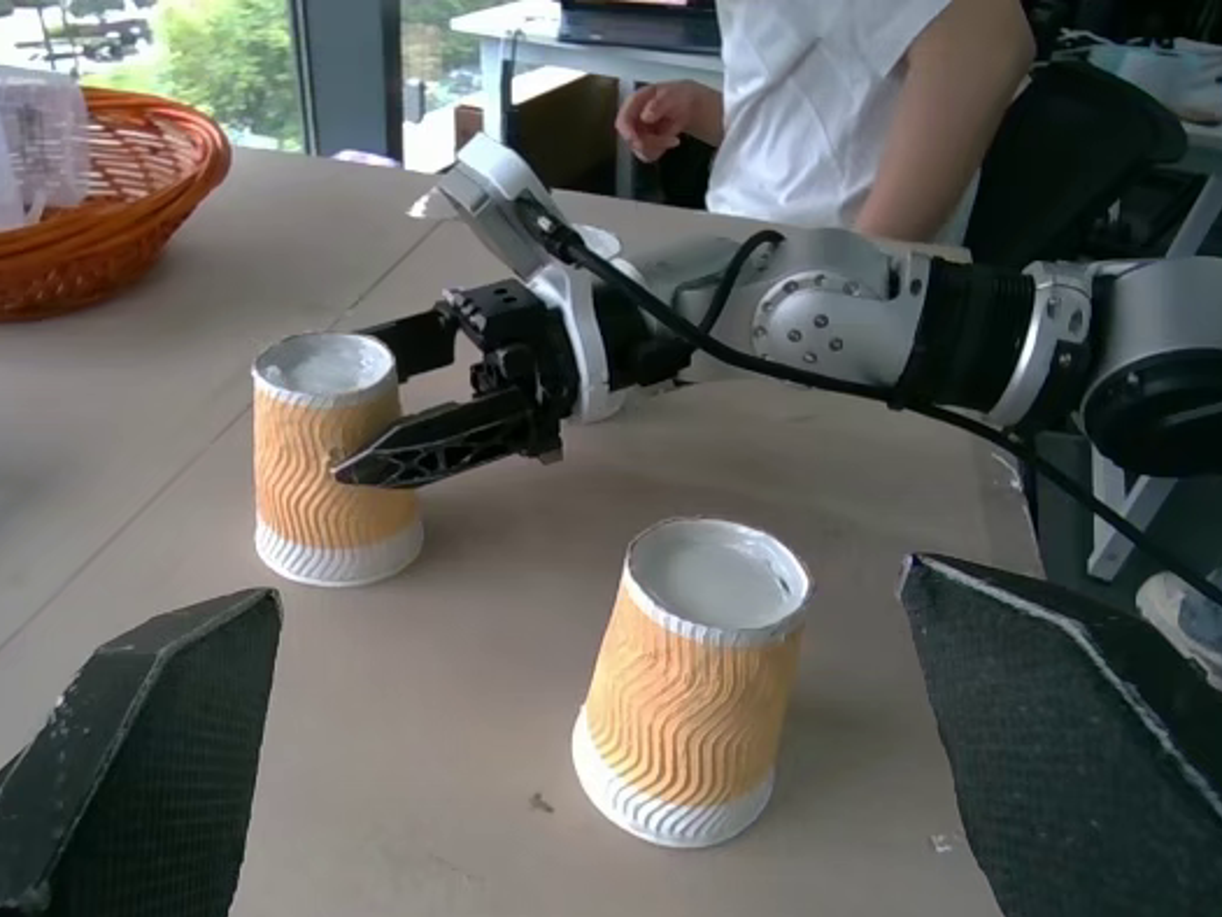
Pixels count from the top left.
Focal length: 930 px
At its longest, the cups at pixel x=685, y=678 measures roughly 10.2cm.
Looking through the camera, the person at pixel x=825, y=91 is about 87.0cm away.
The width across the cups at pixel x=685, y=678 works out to 5.8cm.
